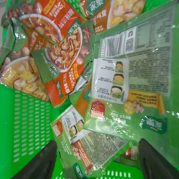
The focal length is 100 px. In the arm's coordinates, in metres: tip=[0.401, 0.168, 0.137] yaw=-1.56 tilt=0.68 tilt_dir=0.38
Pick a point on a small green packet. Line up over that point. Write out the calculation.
Small green packet: at (89, 144)
Going straight down, the gripper lands at: (106, 131)
Gap right in the image ≈ -0.033 m
Gap up in the image ≈ -0.026 m
Image right, in the arm's axes = (cos(yaw), sin(yaw)) = (cos(-1.56), sin(-1.56)) = (0.011, -1.000)
Image up, in the arm's axes = (-sin(yaw), cos(yaw)) = (1.000, 0.011)
Move = gap right · image right + gap up · image up = -0.033 · (0.011, -1.000) + (-0.026) · (1.000, 0.011) = (-0.026, 0.033) m
Goal = tip + move = (0.401, 0.168) + (-0.026, 0.033) = (0.375, 0.201) m
Length of the move = √((-0.026)² + 0.033²) = 0.042 m
Lined up already (within 0.02 m)? 0.042 ≥ 0.02, so no
